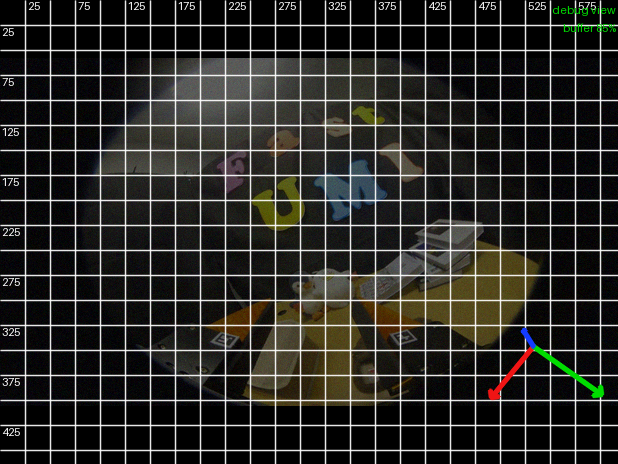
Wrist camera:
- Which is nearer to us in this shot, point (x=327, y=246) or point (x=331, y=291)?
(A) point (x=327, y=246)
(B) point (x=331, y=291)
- (B) point (x=331, y=291)
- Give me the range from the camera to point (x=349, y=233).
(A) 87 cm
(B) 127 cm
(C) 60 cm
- (A) 87 cm
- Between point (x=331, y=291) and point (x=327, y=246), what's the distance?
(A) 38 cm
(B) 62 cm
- (A) 38 cm
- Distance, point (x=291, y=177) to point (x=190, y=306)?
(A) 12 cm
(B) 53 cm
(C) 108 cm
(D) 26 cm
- (C) 108 cm
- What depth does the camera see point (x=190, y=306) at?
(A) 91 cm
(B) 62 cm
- (B) 62 cm
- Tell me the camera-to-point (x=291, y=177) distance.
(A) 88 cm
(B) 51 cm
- (A) 88 cm
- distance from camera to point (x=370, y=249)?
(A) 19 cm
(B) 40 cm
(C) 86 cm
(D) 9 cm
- (C) 86 cm
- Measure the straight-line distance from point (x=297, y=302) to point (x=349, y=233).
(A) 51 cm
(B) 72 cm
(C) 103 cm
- (A) 51 cm
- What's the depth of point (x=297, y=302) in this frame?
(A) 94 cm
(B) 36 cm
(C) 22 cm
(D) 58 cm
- (D) 58 cm
